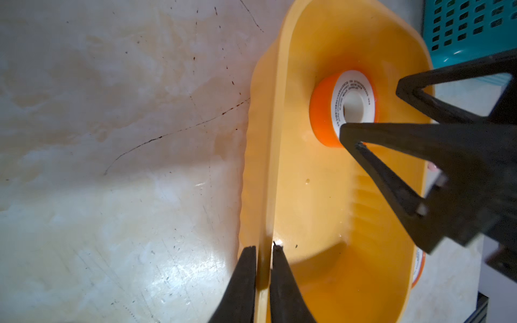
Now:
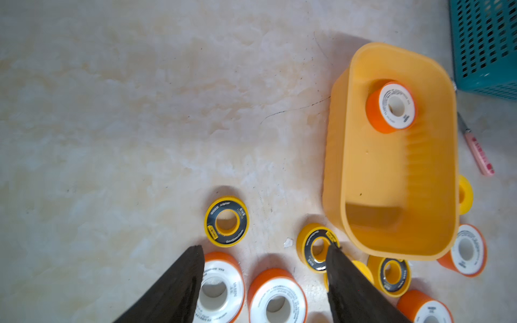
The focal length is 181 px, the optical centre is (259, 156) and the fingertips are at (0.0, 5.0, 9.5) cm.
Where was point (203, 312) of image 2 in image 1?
out of view
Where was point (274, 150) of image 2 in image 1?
[149, 220]
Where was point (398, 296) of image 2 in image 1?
out of view
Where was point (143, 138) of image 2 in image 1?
out of view
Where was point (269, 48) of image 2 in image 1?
out of view
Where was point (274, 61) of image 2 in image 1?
[118, 13]
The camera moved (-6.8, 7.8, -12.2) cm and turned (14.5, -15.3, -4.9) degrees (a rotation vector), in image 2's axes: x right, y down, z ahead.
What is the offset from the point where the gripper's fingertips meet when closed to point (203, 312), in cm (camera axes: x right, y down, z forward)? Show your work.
In image 1: out of view, so can't triangulate
Depth ≈ 19.1 cm
Right of the camera ≈ -6.0 cm
Down from the camera ≈ 15.5 cm
Offset = (right, down, depth) - fingertips = (-6.0, 15.5, 19.1) - (0.0, 5.0, 9.5) = (-6.0, 10.5, 9.6) cm
Between the fingers? no
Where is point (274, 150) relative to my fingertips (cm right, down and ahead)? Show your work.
In image 1: (149, 220)
Lens distortion: small
With the camera's turn undone = (149, 220) rotated by (-14.5, 15.3, 4.9) degrees = (192, 258)
Parallax in y = 258 - 150 = 108 px
Pixels from centre = 258 - 156 = 102 px
Depth = (focal length × move down - pixels from centre × move ahead) / parallax = (181 × 7.8 - 102 × (-12.2)) / 108 = (1411.8 - (-1244.4)) / 108 = 2656.2 / 108 = 24.6 cm
Right of the camera = (x - centre x) × depth / focal length = (274 - 259) × 24.6 / 181 = 2.0 cm
Down from the camera = (y - centre y) × depth / focal length = (150 - 156) × 24.6 / 181 = -0.8 cm
Offset = (right, down, depth) - fingertips = (2.0, -0.8, 24.6) - (0.0, 5.0, 9.5) = (2.0, -5.8, 15.1) cm
Between the fingers? no
